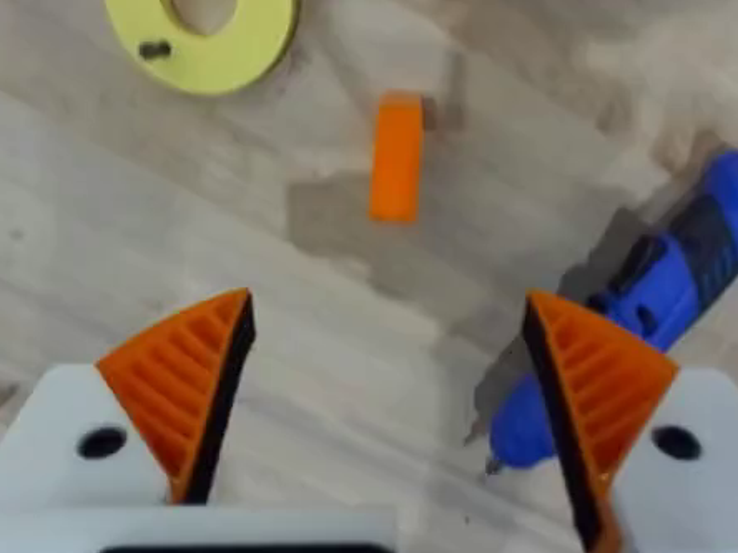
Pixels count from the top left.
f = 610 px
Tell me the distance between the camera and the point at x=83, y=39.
308 millimetres

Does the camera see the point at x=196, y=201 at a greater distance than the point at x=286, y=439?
no

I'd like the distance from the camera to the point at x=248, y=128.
322 millimetres

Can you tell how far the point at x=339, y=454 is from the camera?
405 millimetres

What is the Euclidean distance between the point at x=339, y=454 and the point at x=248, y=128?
218 millimetres

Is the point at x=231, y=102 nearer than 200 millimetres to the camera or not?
no

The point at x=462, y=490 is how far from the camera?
413 millimetres

